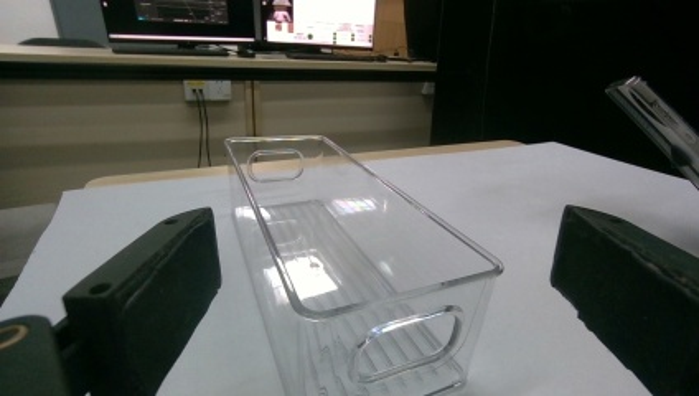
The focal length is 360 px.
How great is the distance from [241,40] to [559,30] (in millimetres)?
1378

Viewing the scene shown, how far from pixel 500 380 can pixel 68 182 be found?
152.7 centimetres

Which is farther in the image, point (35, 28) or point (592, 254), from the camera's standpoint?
point (35, 28)

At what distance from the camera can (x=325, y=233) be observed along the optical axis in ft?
1.066

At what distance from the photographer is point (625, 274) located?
7.1 cm

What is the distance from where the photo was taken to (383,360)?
196 millimetres

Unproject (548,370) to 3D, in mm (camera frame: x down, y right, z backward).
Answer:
(98, 113, -200)

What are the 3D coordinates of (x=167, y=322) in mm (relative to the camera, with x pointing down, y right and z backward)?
(23, -33, -66)

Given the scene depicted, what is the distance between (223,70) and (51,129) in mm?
652

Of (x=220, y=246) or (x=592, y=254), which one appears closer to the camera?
(x=592, y=254)

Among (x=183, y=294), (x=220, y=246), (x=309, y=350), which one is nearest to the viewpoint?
(x=183, y=294)

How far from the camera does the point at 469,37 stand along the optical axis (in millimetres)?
1448

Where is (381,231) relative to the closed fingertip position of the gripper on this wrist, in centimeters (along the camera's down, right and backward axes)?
(1.9, 1.4, -15.3)

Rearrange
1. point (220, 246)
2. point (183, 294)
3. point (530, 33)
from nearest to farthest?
point (183, 294), point (220, 246), point (530, 33)

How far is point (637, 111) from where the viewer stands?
12.09 inches

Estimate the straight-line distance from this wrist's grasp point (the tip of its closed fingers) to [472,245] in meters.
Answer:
0.085

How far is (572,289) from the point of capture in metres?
0.088

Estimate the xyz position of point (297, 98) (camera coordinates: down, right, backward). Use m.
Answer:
(-0.441, -0.226, -1.588)

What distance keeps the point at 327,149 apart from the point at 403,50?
2.262 metres

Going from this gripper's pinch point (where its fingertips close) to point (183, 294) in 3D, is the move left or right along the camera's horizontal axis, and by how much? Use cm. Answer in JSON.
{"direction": "left", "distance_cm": 4.4}

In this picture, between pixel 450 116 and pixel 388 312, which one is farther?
pixel 450 116

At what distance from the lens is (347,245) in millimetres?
309

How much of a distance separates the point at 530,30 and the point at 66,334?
184.1 centimetres

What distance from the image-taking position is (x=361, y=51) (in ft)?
6.505

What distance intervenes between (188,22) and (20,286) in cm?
161.8

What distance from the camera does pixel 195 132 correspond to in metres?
1.410

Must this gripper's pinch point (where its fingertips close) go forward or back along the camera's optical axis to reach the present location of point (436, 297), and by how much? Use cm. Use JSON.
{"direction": "forward", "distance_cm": 3.5}
